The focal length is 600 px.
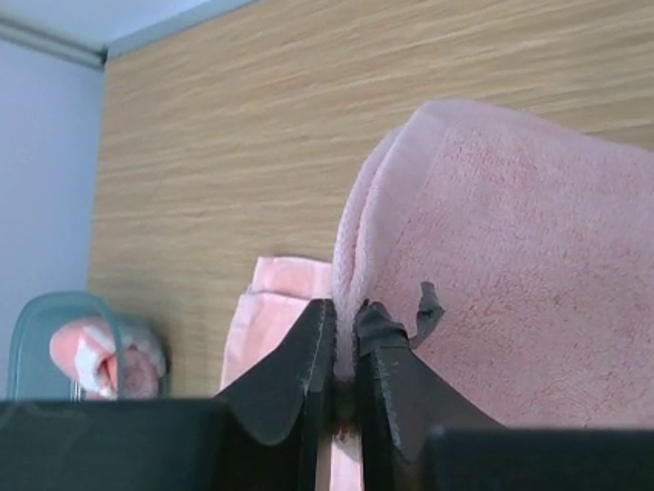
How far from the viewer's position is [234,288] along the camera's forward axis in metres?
0.579

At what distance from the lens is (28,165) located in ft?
2.564

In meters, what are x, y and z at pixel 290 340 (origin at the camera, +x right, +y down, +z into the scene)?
(-0.007, 0.018, 0.114)

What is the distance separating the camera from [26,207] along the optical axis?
0.781 metres

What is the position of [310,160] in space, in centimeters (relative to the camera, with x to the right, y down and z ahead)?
(-1.4, -7.4, 52.6)

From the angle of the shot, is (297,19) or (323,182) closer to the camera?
(323,182)

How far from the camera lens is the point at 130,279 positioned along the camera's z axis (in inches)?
27.93

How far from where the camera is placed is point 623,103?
0.350m

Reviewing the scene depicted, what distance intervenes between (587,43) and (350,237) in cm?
30.1

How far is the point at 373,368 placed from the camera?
0.101 m

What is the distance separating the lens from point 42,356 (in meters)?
0.711

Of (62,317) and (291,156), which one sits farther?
(62,317)

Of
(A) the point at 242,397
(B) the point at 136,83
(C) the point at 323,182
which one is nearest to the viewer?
(A) the point at 242,397

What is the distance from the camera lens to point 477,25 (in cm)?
42.4

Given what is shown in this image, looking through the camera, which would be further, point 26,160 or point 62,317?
point 26,160

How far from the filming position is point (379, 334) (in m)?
0.119

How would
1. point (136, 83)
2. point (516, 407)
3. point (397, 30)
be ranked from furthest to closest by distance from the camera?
point (136, 83) > point (397, 30) > point (516, 407)

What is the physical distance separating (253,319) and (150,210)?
0.731 ft

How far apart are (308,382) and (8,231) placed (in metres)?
0.779

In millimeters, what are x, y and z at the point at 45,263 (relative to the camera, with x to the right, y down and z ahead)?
(-365, 24, 798)

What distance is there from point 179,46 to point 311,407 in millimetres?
664

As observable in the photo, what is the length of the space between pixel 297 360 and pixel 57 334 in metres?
0.635

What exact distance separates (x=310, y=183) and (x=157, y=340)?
24.6 cm
